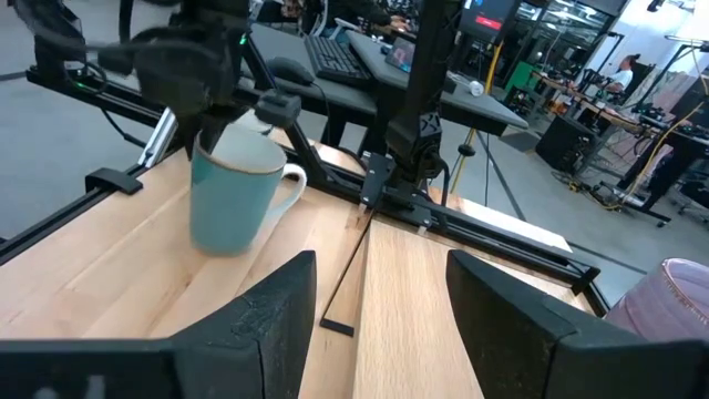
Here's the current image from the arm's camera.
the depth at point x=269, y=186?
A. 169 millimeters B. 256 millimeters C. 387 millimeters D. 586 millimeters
C.
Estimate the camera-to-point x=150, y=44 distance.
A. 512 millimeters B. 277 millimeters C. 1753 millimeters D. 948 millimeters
B.
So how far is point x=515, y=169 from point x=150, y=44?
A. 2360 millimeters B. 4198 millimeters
B.
